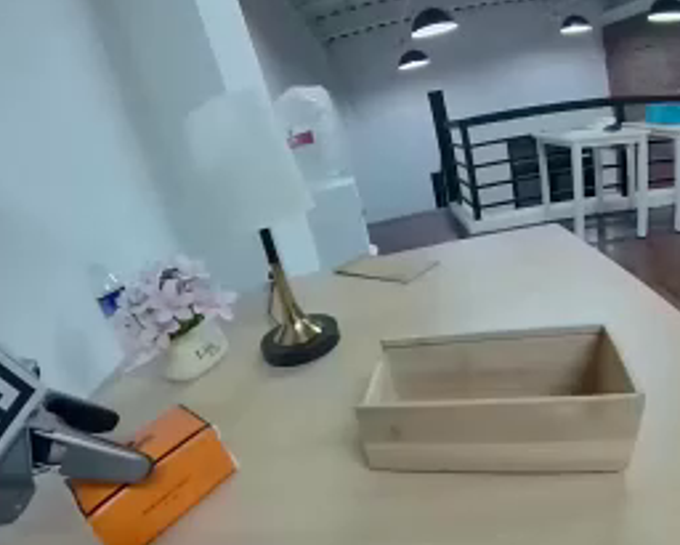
Which object has the greater depth, the spot at (540, 280) or the spot at (399, 49)? Tell me briefly.
Answer:
The spot at (399, 49), by depth.
Which object has the greater depth, the spot at (519, 128) or the spot at (444, 514)? Tell me briefly.
Answer:
The spot at (519, 128), by depth.
Which object has the greater depth, the spot at (99, 389) or the spot at (673, 328)? Tell me briefly.
Answer:
The spot at (99, 389), by depth.
